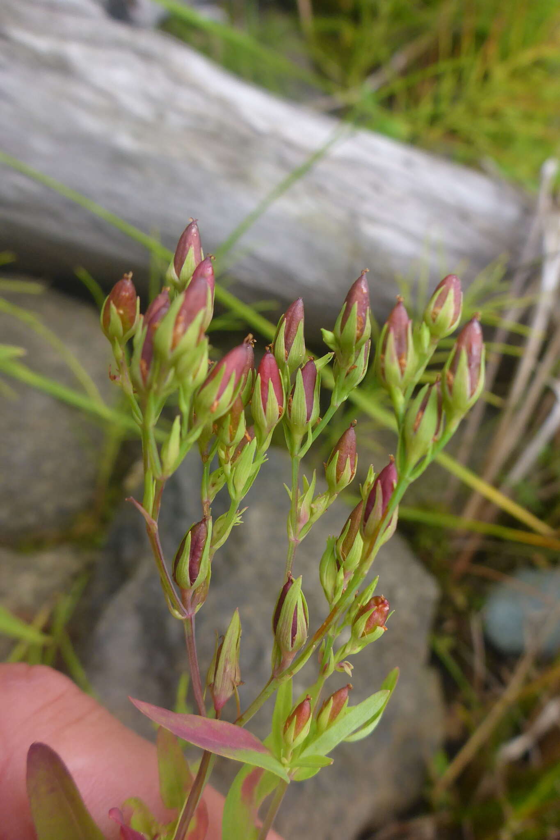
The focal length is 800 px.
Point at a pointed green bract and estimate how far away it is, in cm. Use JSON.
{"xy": [346, 725], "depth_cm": 8.1}
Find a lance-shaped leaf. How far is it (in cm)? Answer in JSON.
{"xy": [215, 738], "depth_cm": 7.5}
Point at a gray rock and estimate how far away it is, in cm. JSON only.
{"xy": [255, 588], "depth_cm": 19.6}
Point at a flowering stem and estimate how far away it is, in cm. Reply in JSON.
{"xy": [334, 611], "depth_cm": 7.6}
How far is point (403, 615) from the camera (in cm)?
21.6
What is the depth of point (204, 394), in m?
0.071
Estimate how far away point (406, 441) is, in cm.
7.4
